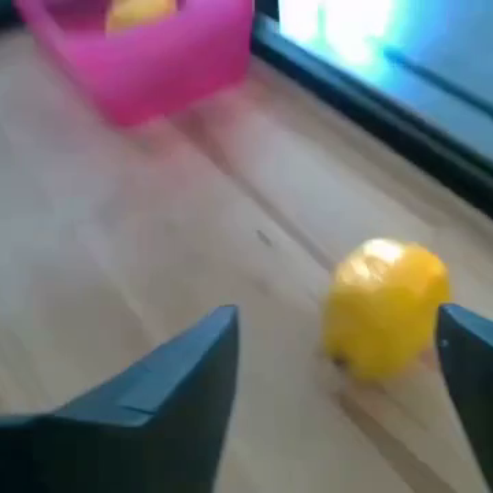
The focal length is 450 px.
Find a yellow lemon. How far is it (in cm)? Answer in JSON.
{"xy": [392, 285], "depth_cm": 17.2}
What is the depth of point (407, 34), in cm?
214.6
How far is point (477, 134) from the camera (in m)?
1.672
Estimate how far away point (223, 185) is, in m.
0.268
